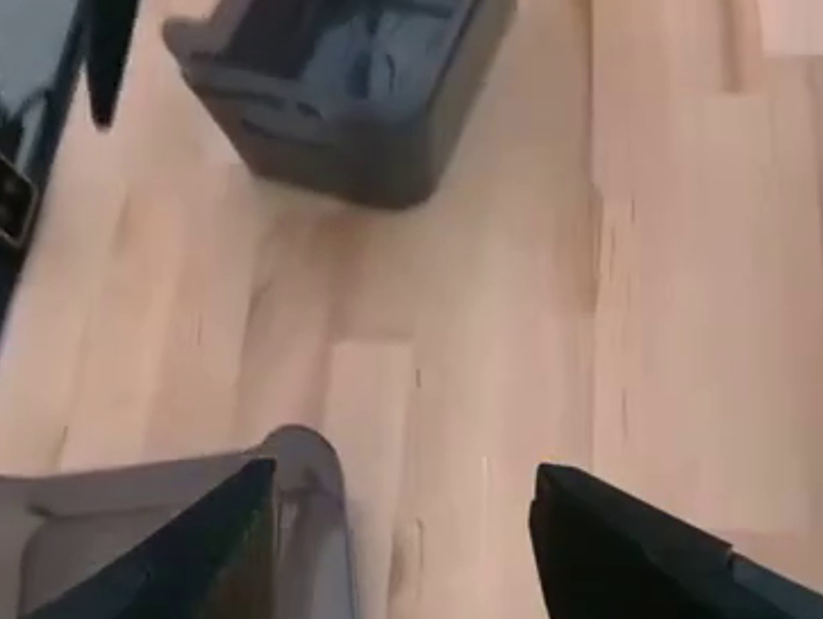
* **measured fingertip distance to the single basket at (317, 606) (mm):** 262
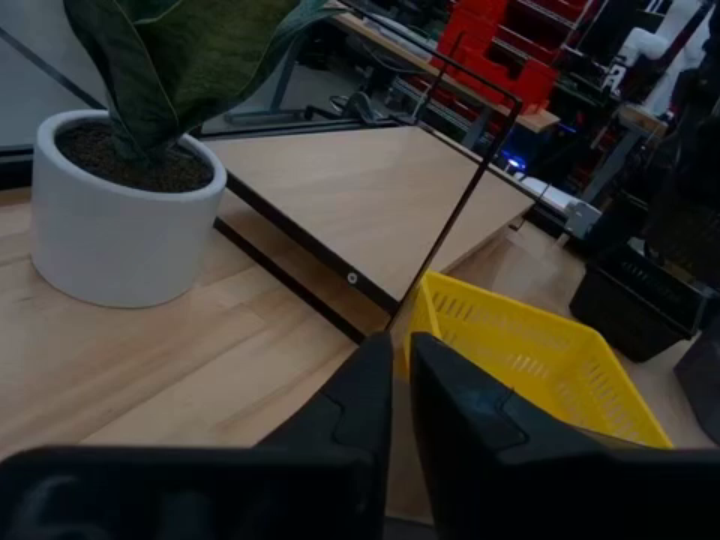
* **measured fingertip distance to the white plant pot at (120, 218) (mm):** 186
